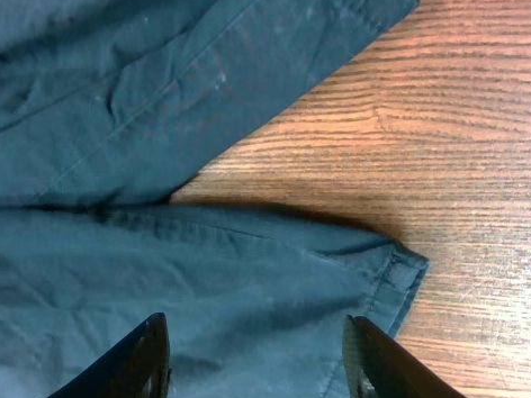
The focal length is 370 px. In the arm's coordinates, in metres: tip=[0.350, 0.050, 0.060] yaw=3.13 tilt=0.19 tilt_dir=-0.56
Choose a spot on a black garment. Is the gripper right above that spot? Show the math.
Black garment: pixel (66, 126)
Where the gripper would land: (290, 228)
Error right in the picture ≈ -0.103 m
Error up in the picture ≈ 0.040 m
Picture right, in the arm's axes = (cos(yaw), sin(yaw)) = (cos(3.13), sin(3.13)) = (-1.000, 0.012)
Picture up, in the arm's axes = (-sin(yaw), cos(yaw)) = (-0.012, -1.000)
Move = error right × picture right + error up × picture up = -0.103 × (-1.000, 0.012) + 0.040 × (-0.012, -1.000) = (0.103, -0.041) m
Target = tip + move = (0.350, 0.050) + (0.103, -0.041) = (0.453, 0.009) m
Distance to move = √(0.103² + (-0.041)²) = 0.111 m
Lined up (within 0.02 m)? 0.111 ≥ 0.02, so no
